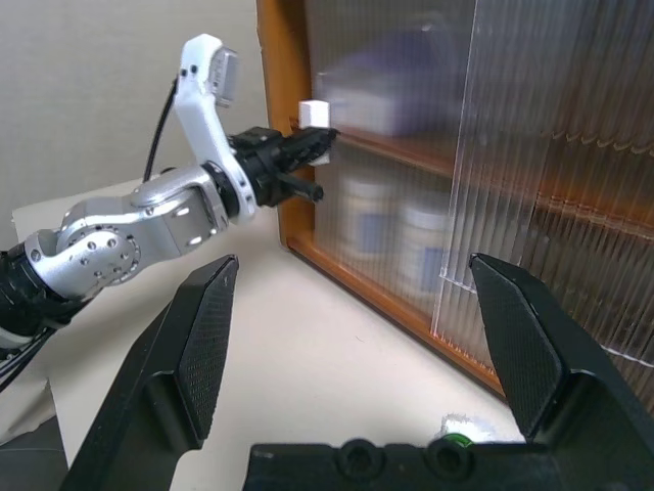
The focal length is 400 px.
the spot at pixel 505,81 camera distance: 7.6 inches.
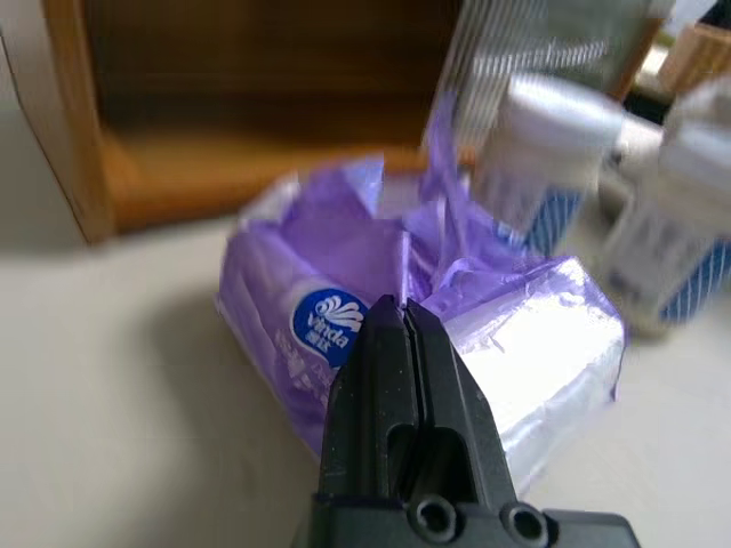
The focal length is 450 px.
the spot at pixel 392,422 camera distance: 2.6 inches.
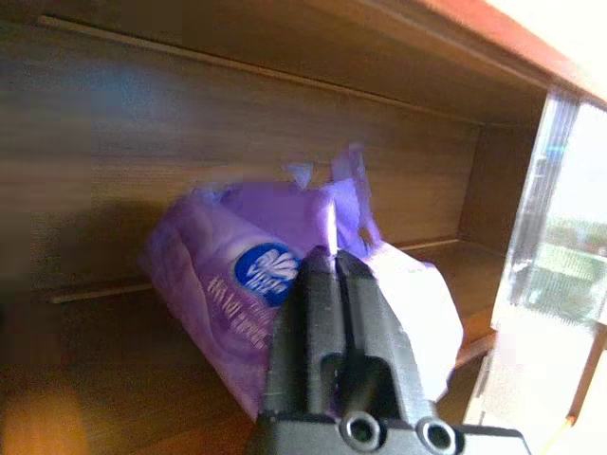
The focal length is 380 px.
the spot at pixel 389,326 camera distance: 3.1 inches.
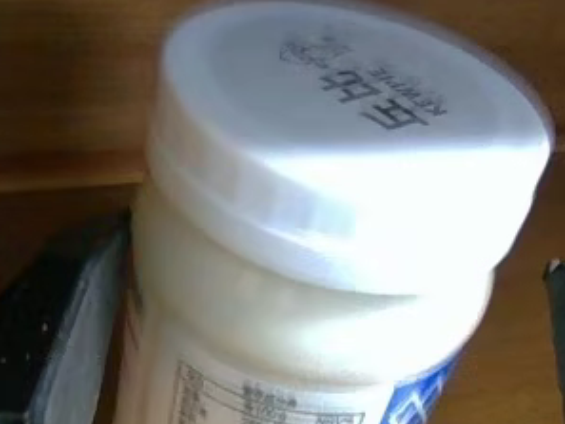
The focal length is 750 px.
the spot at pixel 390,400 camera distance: 4.2 inches.
